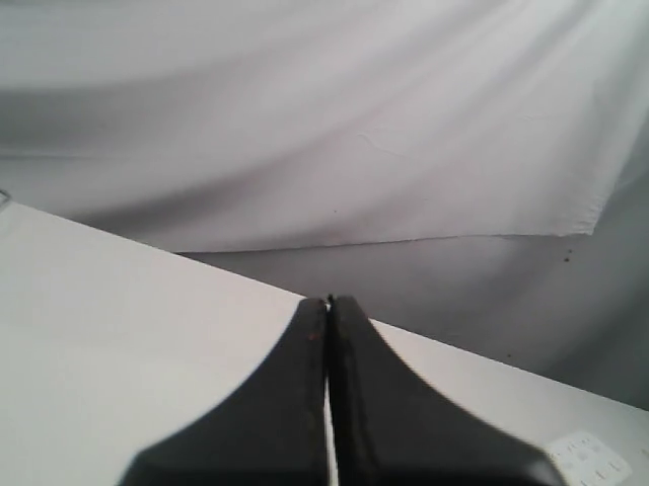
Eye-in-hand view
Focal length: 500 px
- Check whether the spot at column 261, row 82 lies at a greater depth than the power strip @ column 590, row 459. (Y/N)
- Y
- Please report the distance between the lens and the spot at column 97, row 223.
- Roughly 105.6 cm
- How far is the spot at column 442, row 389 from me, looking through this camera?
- Roughly 68.9 cm
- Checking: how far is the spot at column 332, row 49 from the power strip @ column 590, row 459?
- Roughly 79.6 cm
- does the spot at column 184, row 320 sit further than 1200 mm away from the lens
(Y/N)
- N
